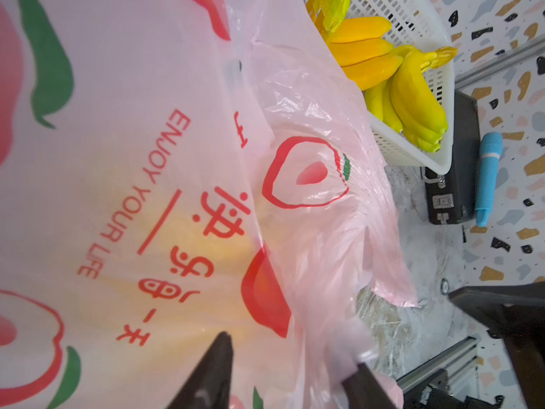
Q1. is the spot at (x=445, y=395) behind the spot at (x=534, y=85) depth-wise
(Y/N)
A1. N

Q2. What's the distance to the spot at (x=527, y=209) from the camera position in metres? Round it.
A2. 0.57 m

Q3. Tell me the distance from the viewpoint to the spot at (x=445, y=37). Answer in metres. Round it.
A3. 0.42 m

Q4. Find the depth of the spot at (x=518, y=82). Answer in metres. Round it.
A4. 0.60 m

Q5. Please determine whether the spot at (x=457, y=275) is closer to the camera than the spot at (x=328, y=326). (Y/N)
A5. N

